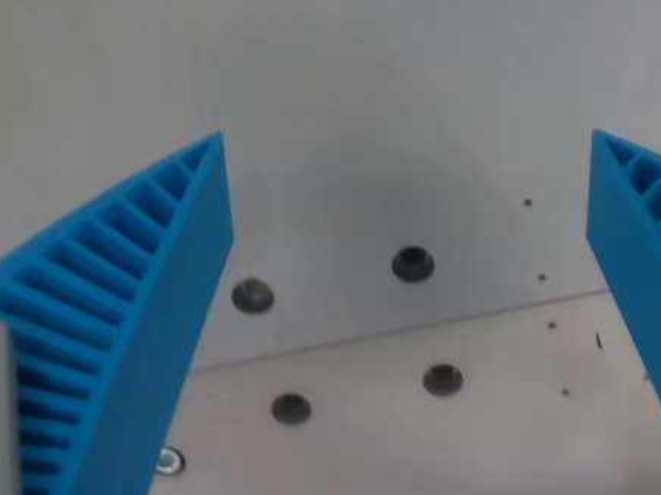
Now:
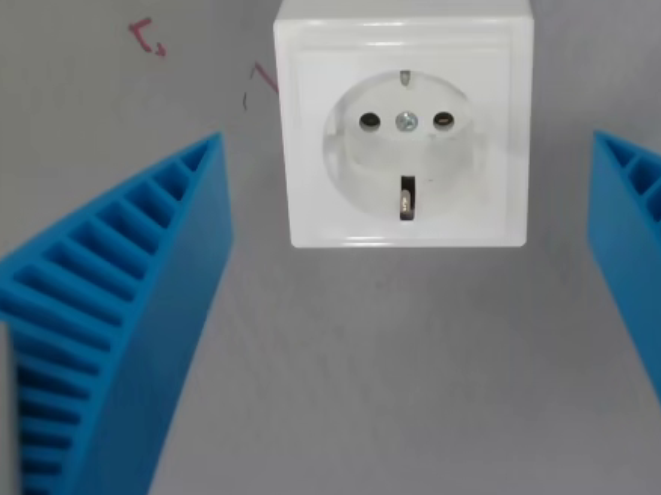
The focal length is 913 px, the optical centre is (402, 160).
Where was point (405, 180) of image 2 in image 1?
out of view
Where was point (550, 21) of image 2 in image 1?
out of view
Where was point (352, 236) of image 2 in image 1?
out of view
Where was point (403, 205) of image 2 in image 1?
out of view
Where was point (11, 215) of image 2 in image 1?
out of view
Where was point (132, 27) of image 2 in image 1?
out of view
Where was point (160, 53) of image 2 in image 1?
out of view
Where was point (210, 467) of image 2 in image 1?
out of view
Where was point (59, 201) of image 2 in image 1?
out of view
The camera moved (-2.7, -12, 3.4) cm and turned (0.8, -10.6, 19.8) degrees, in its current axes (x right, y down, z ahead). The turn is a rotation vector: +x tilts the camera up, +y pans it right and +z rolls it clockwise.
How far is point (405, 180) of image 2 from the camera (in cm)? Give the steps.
Match in image 1: out of view, so can't triangulate
Depth ≈ 23.9 cm
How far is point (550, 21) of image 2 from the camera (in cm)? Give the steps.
Match in image 1: out of view, so can't triangulate
Depth ≈ 25.8 cm
